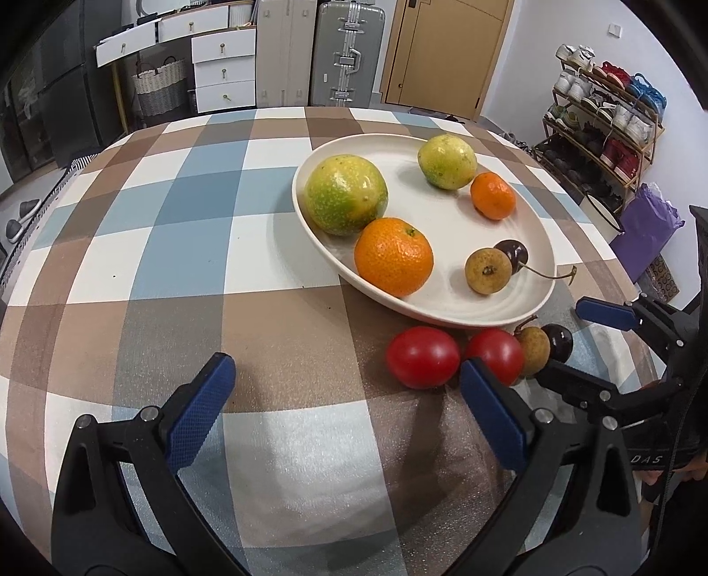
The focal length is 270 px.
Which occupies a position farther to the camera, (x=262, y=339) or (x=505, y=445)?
(x=262, y=339)

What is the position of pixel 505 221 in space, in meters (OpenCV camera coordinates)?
(0.164, -0.058, 0.244)

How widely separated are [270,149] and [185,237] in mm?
156

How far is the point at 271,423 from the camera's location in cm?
12.1

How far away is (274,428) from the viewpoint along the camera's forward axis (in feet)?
0.392

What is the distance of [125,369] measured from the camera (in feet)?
0.390

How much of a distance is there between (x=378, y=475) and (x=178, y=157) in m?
0.365

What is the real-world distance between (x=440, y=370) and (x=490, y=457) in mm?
70

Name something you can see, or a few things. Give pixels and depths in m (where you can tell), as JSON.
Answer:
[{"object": "shoe rack", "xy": [606, 119]}, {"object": "dark cherry", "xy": [513, 254], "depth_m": 0.185}, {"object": "longan", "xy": [487, 270], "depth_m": 0.166}, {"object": "cream plate", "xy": [447, 212], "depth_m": 0.242}, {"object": "round table", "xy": [177, 266], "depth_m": 0.171}]

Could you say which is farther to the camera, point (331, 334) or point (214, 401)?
point (331, 334)

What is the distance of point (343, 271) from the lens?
14.7 cm

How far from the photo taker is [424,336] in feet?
0.424

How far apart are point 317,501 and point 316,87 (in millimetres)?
2062

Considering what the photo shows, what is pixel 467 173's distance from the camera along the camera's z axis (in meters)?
0.238

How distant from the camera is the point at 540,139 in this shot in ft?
5.354

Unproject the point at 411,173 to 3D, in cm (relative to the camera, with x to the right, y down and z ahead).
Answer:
(7.0, -11.1, 27.1)

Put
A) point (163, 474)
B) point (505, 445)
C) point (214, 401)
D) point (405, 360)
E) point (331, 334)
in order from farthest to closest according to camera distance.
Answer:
point (331, 334) > point (405, 360) > point (214, 401) > point (505, 445) > point (163, 474)

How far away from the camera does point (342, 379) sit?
0.141 meters
